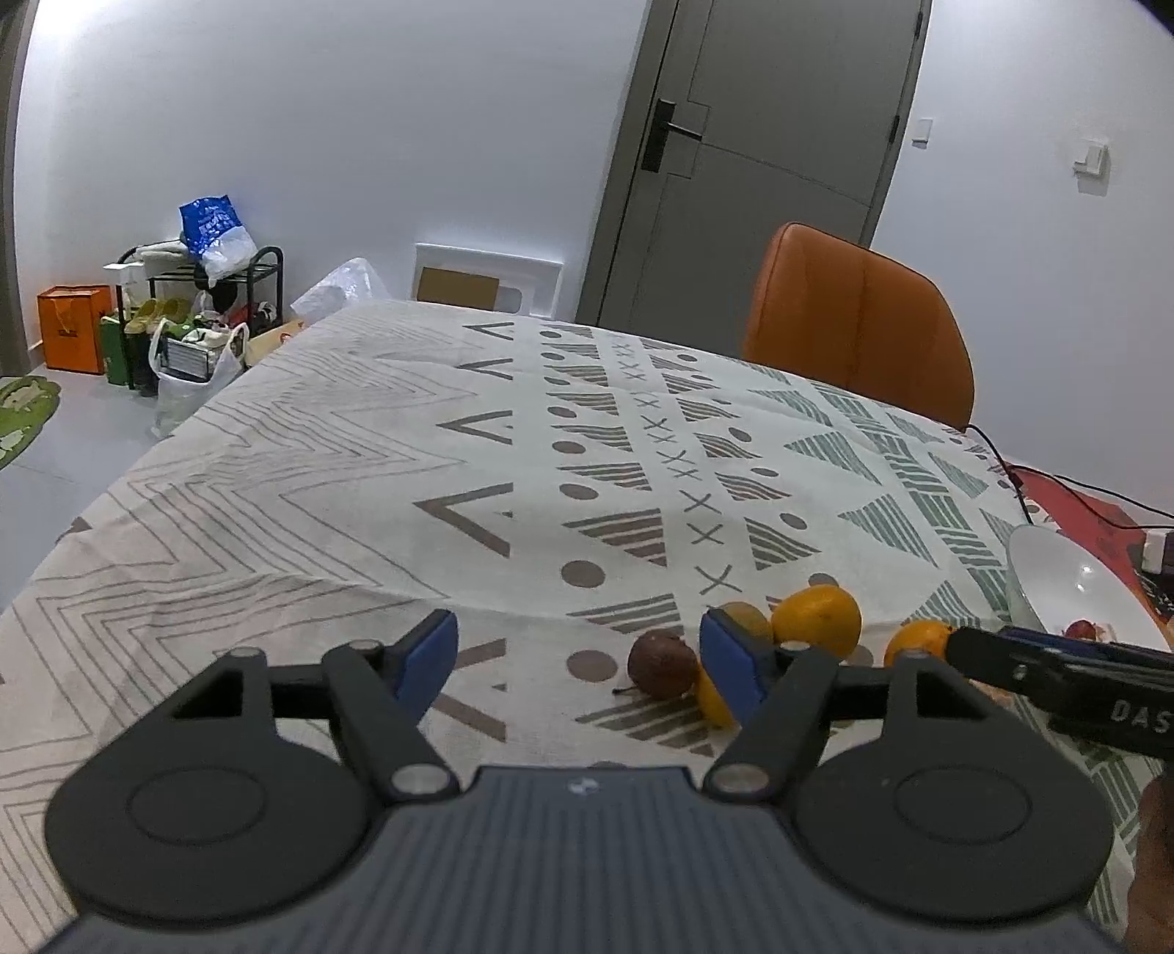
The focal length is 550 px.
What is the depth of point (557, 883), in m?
0.043
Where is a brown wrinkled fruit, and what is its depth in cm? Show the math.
Position in the image: (662, 667)
Endpoints: (640, 689), (683, 642)
Span in the image = √((683 - 640)² + (689 - 642)²) = 64 px
Actual span ≈ 2.2 cm
Distance from the camera = focal length × actual span / span in the image = 550 × 2.2 / 64 = 18.9 cm
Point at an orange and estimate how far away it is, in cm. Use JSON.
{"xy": [821, 614], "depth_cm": 19.2}
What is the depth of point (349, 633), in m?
0.175
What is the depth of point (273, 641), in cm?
16.2
